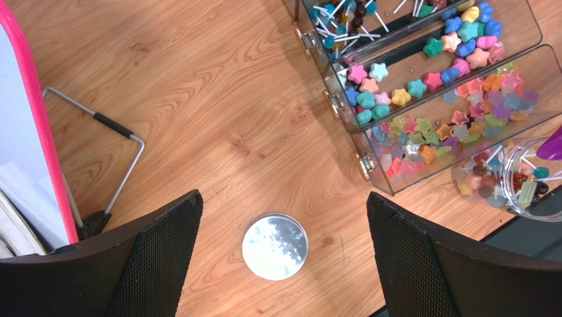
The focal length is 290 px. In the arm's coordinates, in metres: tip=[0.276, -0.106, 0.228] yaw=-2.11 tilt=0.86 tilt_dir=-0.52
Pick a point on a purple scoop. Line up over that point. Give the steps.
Purple scoop: pixel (549, 152)
Spot straight below the gripper: (288, 173)
Error right in the image ≈ 0.257 m
Error up in the image ≈ 0.030 m
Image right, in the arm's axes = (cos(yaw), sin(yaw)) = (cos(-2.11), sin(-2.11)) = (-0.513, -0.858)
Image up, in the arm's axes = (-sin(yaw), cos(yaw)) = (0.858, -0.513)
Move = error right * image right + error up * image up = 0.257 * (-0.513, -0.858) + 0.030 * (0.858, -0.513) = (-0.106, -0.236) m
Target = tip + move = (0.276, -0.106) + (-0.106, -0.236) = (0.170, -0.342) m
Distance to move = sqrt((-0.106)^2 + (-0.236)^2) = 0.259 m
Lined up to begin with (within 0.02 m)? 0.259 >= 0.02, so no
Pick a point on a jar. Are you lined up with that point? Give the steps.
Jar: pixel (504, 178)
Spot straight below the gripper: (288, 173)
Error right in the image ≈ 0.223 m
Error up in the image ≈ 0.003 m
Image right, in the arm's axes = (cos(yaw), sin(yaw)) = (cos(-2.11), sin(-2.11)) = (-0.513, -0.858)
Image up, in the arm's axes = (-sin(yaw), cos(yaw)) = (0.858, -0.513)
Move = error right * image right + error up * image up = 0.223 * (-0.513, -0.858) + 0.003 * (0.858, -0.513) = (-0.112, -0.193) m
Target = tip + move = (0.276, -0.106) + (-0.112, -0.193) = (0.164, -0.299) m
Distance to move = sqrt((-0.112)^2 + (-0.193)^2) = 0.223 m
Lined up (within 0.02 m)? 0.223 >= 0.02, so no
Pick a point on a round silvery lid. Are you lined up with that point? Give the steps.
Round silvery lid: pixel (276, 241)
Spot straight below the gripper: (288, 173)
Error right in the image ≈ -0.013 m
Error up in the image ≈ -0.087 m
Image right, in the arm's axes = (cos(yaw), sin(yaw)) = (cos(-2.11), sin(-2.11)) = (-0.513, -0.858)
Image up, in the arm's axes = (-sin(yaw), cos(yaw)) = (0.858, -0.513)
Move = error right * image right + error up * image up = -0.013 * (-0.513, -0.858) + (-0.087) * (0.858, -0.513) = (-0.068, 0.056) m
Target = tip + move = (0.276, -0.106) + (-0.068, 0.056) = (0.208, -0.050) m
Distance to move = sqrt((-0.068)^2 + 0.056^2) = 0.088 m
Lined up (within 0.02 m)? 0.088 >= 0.02, so no
